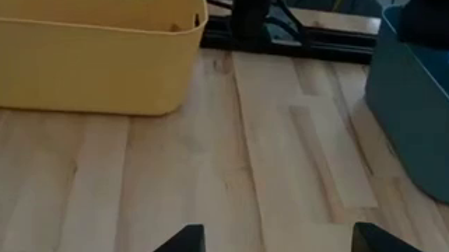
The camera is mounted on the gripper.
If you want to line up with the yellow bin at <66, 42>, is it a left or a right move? Left.
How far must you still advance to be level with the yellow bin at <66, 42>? 14 in.
